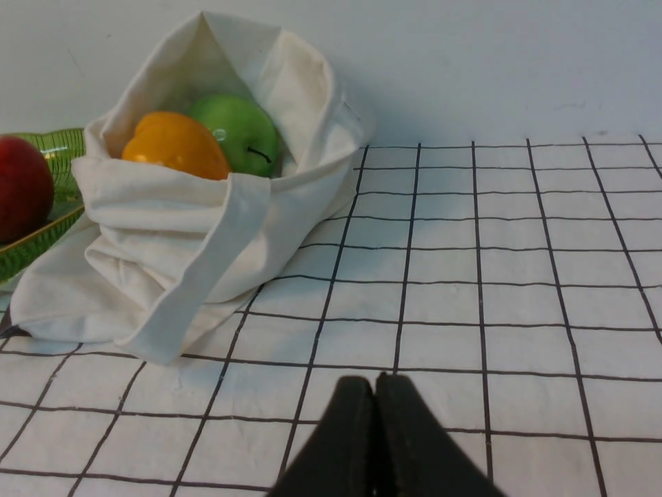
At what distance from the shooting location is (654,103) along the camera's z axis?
1.743 ft

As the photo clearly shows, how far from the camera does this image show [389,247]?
429 millimetres

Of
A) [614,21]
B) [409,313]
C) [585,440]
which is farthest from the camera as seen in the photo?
[614,21]

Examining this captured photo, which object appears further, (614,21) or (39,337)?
(614,21)

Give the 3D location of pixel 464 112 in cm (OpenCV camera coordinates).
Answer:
(11.7, -12.0, 55.0)

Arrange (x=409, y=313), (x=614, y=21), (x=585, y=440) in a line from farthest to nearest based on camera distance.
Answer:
1. (x=614, y=21)
2. (x=409, y=313)
3. (x=585, y=440)

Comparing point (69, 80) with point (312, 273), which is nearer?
point (312, 273)

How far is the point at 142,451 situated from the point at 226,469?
4.4cm

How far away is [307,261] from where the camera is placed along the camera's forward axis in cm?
42.1

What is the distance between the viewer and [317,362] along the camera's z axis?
34.2 centimetres

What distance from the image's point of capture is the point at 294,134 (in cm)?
47.4

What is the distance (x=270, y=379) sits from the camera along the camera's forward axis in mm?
334

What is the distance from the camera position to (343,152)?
0.400 m

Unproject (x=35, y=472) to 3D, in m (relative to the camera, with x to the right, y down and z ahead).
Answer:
(-0.135, 0.102, 0.287)

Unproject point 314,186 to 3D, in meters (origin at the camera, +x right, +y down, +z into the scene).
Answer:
(-0.011, -0.039, 0.393)

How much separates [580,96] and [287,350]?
13.81 inches

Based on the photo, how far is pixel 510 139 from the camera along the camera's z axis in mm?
563

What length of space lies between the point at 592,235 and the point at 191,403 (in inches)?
11.10

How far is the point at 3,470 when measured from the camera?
0.289 metres

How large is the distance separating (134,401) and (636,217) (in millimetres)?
350

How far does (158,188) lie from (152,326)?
85 millimetres

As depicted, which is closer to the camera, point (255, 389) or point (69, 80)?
point (255, 389)

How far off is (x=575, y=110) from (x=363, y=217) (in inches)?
8.78
